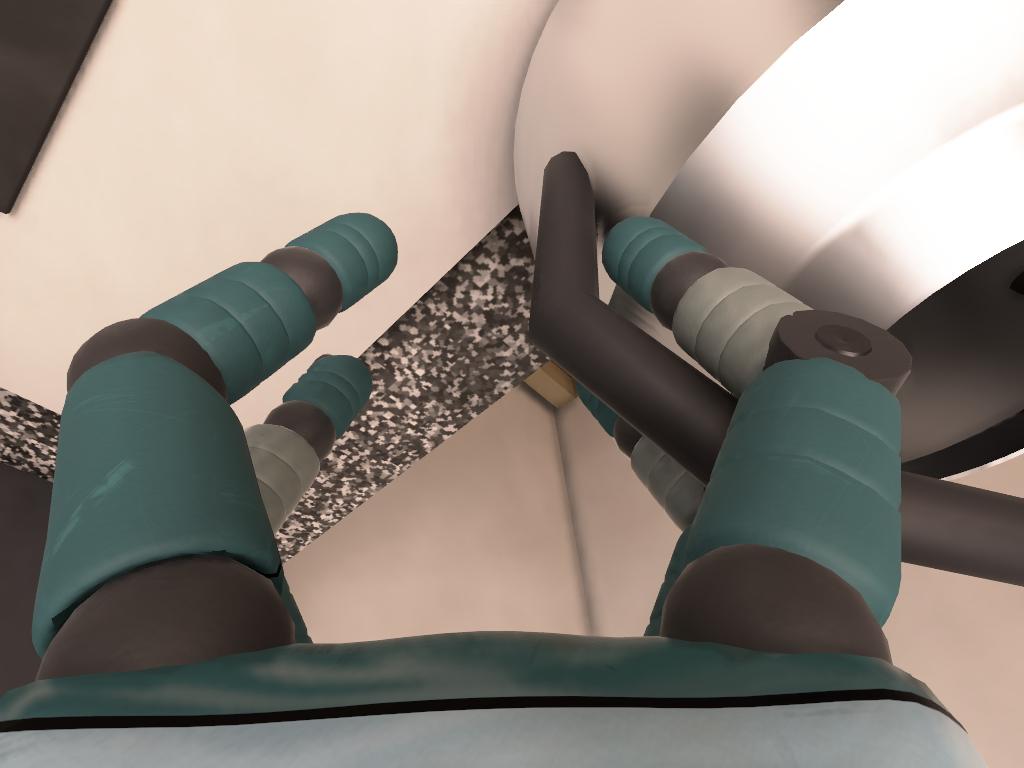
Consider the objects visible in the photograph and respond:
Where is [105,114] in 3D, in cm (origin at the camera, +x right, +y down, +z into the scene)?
(-18.9, -12.5, 24.2)

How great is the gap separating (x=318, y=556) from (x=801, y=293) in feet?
2.179

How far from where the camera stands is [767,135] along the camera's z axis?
112mm

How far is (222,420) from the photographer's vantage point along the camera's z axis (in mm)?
64

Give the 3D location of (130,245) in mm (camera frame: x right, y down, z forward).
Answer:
(-207, -75, 282)

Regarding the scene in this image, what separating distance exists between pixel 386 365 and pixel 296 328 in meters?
0.276

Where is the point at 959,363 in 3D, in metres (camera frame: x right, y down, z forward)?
(0.209, -0.010, 0.243)

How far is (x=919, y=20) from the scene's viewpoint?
0.100 m

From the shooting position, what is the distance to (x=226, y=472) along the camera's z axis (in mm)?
56

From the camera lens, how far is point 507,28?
22.9 cm

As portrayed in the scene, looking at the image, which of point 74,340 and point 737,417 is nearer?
point 737,417

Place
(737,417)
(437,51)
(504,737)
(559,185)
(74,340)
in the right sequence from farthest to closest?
(74,340) > (437,51) > (559,185) > (737,417) > (504,737)

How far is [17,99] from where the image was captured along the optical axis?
0.233 m

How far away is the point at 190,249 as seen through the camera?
285 mm

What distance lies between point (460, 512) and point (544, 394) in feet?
1.944

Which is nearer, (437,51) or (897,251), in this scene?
(897,251)

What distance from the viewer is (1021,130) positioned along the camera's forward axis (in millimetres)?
105

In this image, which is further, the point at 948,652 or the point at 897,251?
the point at 948,652

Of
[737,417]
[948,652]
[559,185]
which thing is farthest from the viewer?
[948,652]

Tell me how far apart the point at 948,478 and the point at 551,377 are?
1239 millimetres

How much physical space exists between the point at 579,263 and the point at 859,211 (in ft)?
0.213

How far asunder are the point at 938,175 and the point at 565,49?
130 millimetres

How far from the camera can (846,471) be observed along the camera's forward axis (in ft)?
0.181
